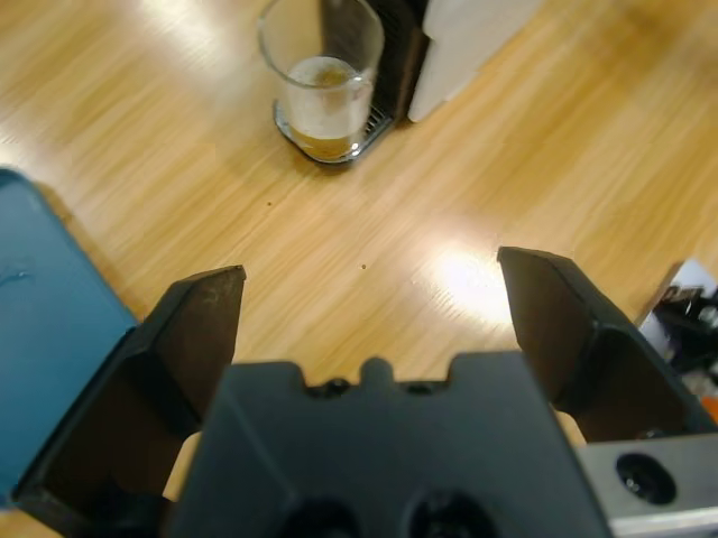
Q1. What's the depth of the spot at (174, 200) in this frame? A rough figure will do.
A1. About 28cm from the camera.

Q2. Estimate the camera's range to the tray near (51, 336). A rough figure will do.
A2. Somewhere near 26cm.

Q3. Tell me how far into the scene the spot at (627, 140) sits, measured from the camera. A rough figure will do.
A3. The camera is 32cm from the spot at (627, 140).

